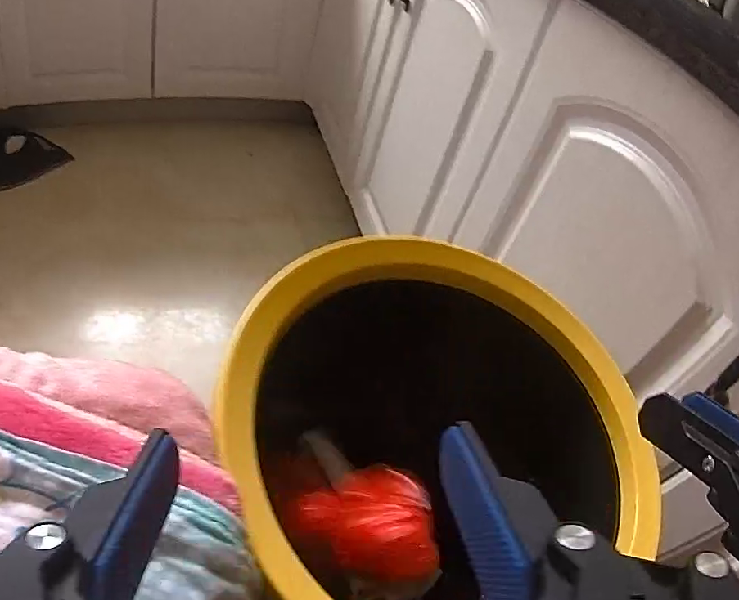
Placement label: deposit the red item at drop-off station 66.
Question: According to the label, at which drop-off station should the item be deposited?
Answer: Drop-off station 66

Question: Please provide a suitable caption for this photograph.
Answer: A red item lies inside a dark round container with a yellow rim on a kitchen floor.

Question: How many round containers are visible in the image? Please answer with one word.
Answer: One

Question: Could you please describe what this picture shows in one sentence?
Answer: Gripper jaws are positioned over an open, yellow-rimmed container holding a shiny red item, with colourful soft fabric to the left and white panelled cupboards behind.

Question: How far away from the viewer does the yellow-rimmed bin near (x=624, y=402) sit?
Answer: 0.305 meters

